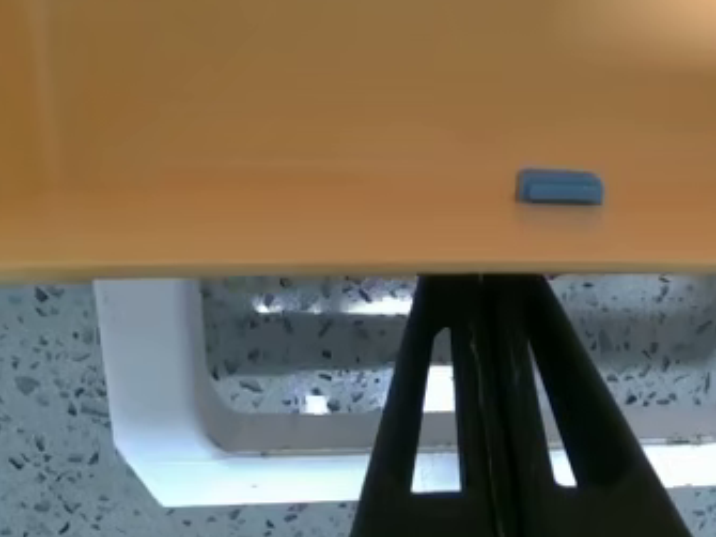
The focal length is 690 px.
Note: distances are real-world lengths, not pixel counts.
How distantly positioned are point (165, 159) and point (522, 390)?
0.079m

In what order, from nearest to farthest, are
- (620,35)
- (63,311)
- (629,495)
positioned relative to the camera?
1. (629,495)
2. (620,35)
3. (63,311)

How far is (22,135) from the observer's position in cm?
12.0

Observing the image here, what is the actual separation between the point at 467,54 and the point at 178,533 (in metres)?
0.134

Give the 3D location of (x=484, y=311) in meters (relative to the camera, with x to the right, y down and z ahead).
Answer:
(0.019, 0.006, 0.102)

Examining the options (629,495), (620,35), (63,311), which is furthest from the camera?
(63,311)

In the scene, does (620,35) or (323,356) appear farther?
(323,356)

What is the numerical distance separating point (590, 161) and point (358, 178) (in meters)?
0.045

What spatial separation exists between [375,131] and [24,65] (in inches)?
2.36

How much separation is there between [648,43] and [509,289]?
6.0cm

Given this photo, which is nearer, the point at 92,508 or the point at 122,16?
the point at 122,16

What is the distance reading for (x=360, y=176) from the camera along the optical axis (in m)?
0.133

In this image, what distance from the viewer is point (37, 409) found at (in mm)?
164

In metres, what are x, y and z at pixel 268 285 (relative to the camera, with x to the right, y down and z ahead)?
(-0.020, 0.004, 0.159)

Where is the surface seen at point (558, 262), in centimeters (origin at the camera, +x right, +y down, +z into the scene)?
(2.6, -0.1, 8.5)

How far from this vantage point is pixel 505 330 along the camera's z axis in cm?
9.6

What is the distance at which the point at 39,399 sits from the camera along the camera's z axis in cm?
16.3

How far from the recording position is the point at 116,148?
0.129 m

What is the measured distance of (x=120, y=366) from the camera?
129mm

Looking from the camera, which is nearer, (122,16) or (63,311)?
(122,16)

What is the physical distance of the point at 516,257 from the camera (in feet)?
0.282

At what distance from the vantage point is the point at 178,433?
0.432 feet
